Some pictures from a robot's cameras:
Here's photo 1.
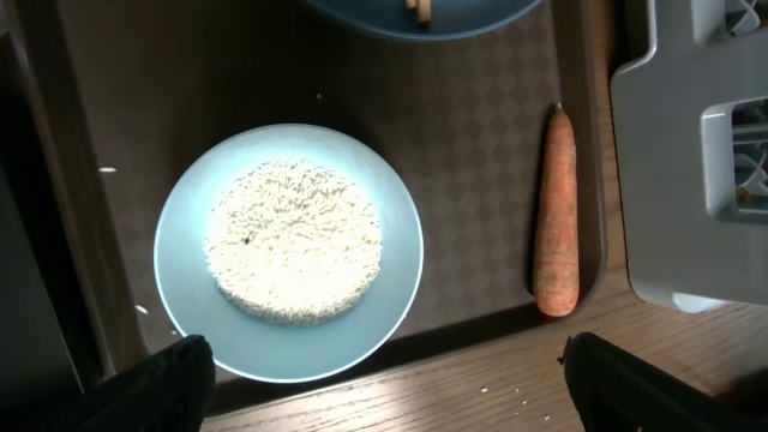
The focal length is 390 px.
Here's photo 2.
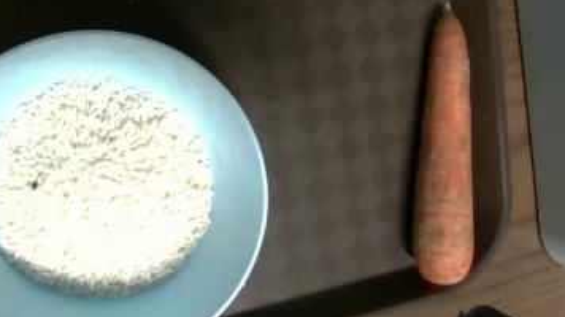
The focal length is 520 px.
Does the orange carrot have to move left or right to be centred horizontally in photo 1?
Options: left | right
left
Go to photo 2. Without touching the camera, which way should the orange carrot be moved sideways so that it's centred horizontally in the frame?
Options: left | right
left
